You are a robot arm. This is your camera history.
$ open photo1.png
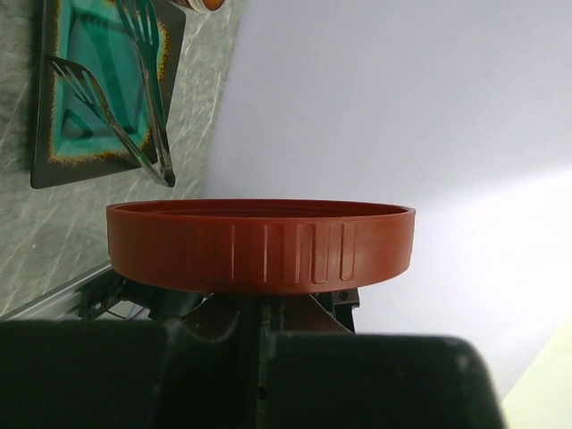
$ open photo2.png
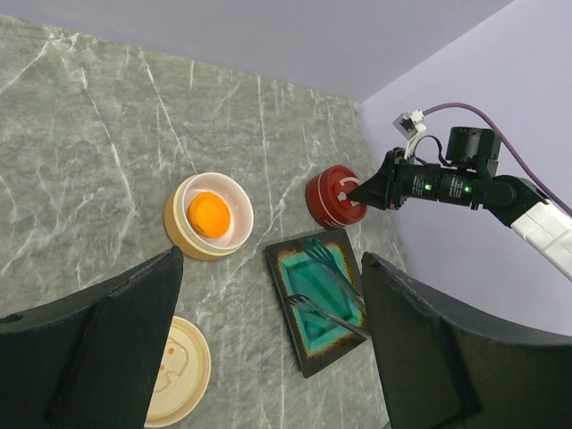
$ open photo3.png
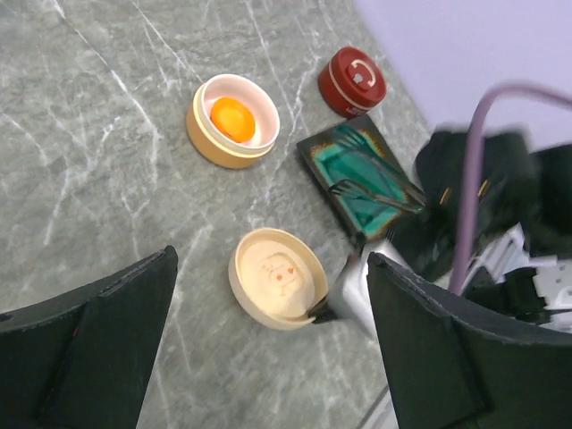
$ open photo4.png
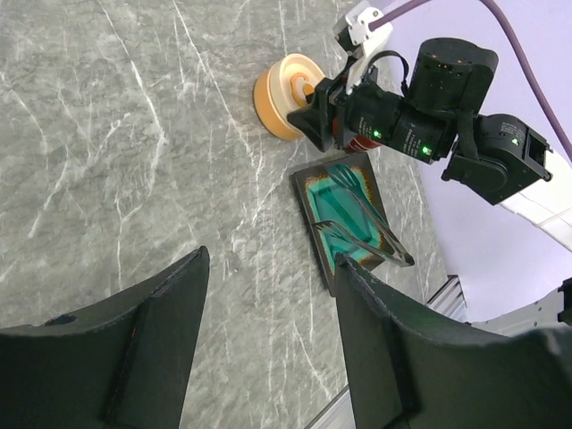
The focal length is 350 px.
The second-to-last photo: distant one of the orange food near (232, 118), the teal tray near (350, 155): teal tray
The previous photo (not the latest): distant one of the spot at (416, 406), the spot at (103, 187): spot at (103, 187)
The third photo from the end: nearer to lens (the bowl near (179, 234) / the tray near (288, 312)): bowl
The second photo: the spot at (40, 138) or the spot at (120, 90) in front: spot at (40, 138)
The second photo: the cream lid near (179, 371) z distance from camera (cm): 41.6
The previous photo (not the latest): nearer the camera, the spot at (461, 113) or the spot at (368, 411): spot at (368, 411)
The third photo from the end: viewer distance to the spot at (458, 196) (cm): 52.8
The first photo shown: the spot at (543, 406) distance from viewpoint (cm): 79.5
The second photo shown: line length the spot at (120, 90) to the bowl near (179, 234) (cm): 22.8
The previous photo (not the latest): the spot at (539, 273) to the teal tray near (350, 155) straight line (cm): 36.4
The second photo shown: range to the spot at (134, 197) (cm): 45.4
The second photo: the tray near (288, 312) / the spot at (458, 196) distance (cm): 31.4
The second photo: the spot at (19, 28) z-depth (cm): 42.5
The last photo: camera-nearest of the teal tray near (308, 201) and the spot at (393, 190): teal tray near (308, 201)
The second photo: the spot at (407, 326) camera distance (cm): 9.4
